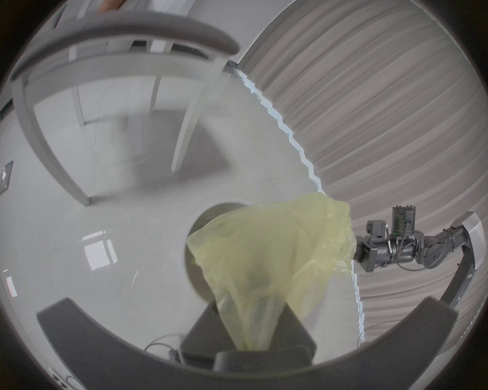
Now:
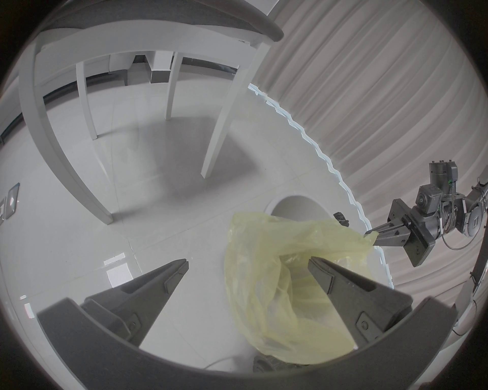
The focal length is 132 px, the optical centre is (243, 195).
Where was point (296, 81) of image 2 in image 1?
[292, 85]
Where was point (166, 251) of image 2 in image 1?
[130, 234]
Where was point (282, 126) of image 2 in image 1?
[269, 127]
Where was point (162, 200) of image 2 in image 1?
[133, 189]
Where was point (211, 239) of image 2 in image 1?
[171, 229]
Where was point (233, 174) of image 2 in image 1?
[203, 171]
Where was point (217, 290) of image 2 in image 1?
[170, 274]
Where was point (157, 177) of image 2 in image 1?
[132, 167]
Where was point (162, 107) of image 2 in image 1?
[149, 98]
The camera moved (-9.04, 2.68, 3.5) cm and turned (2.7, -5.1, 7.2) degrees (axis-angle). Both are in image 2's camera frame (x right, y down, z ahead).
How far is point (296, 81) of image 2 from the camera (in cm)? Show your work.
Same point in image 1: (292, 85)
Lens distortion: too large to triangulate
Estimated depth ≈ 103.8 cm
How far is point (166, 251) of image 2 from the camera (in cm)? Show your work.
Same point in image 1: (130, 234)
Lens distortion: too large to triangulate
Estimated depth ≈ 29.3 cm
